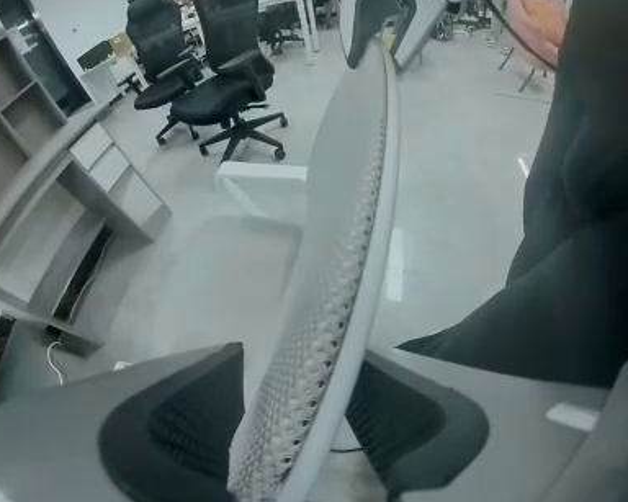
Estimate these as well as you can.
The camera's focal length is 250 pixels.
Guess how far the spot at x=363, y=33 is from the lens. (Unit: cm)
20.5
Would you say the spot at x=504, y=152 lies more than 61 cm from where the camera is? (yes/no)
yes
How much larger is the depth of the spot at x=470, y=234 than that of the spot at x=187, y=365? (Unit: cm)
101.7
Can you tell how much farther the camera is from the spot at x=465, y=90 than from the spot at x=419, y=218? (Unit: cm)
56.3
